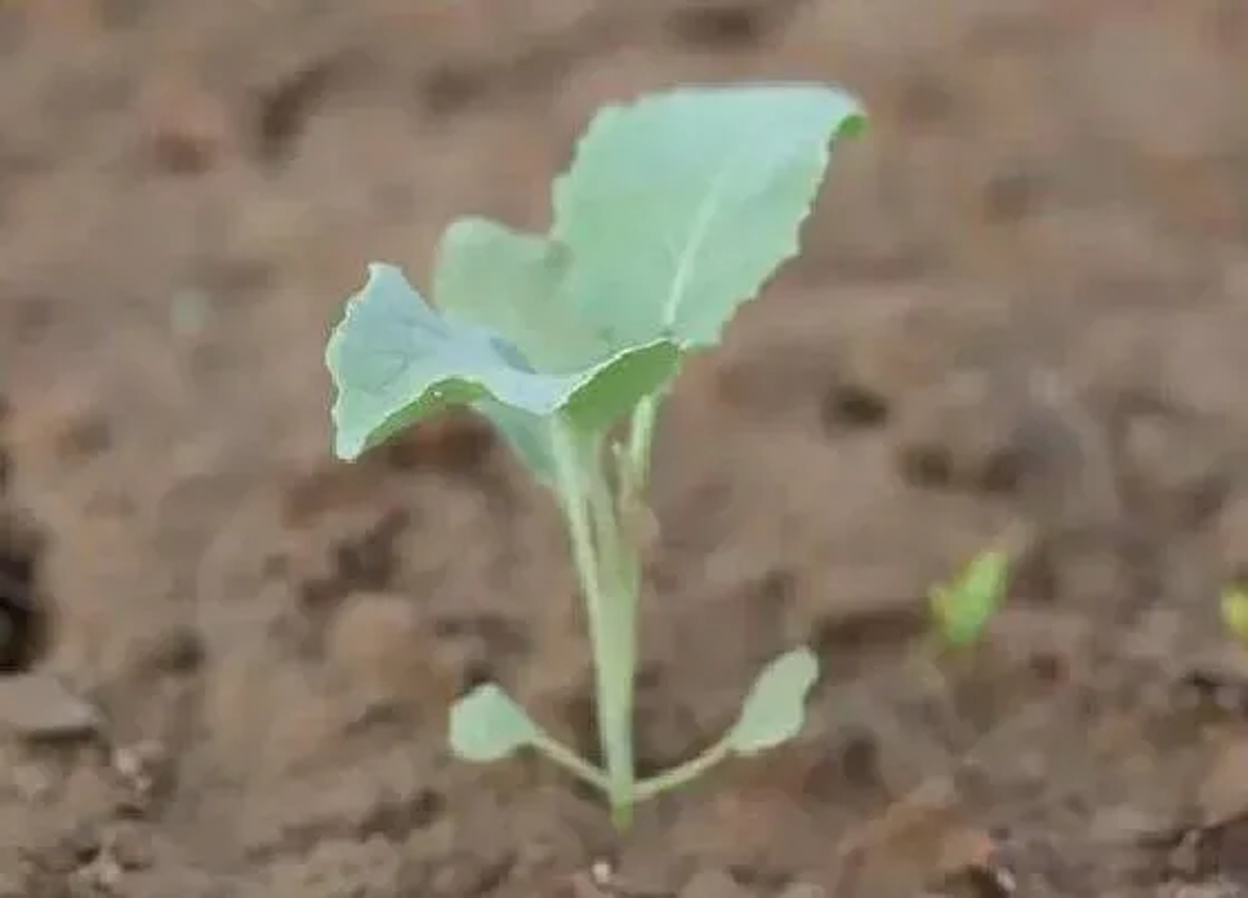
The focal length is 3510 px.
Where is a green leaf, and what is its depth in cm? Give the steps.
Position in the image: (460, 371)
Endpoints: (326, 357), (665, 379)
Size in pixels = sqrt((665 - 326)**2 + (379 - 357)**2) = 340 px
True size ~ 3.9 cm
Depth = focal length * true size / size in pixels = 3510 * 3.9 / 340 = 40.3 cm
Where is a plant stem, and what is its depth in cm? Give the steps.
Position in the image: (605, 602)
Endpoints: (569, 424), (627, 825)
Size in pixels = sqrt((627 - 569)**2 + (825 - 424)**2) = 405 px
True size ~ 5.2 cm
Depth = focal length * true size / size in pixels = 3510 * 5.2 / 405 = 45.1 cm
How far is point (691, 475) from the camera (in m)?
0.51
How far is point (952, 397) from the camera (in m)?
0.51
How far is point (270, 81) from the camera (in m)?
0.58
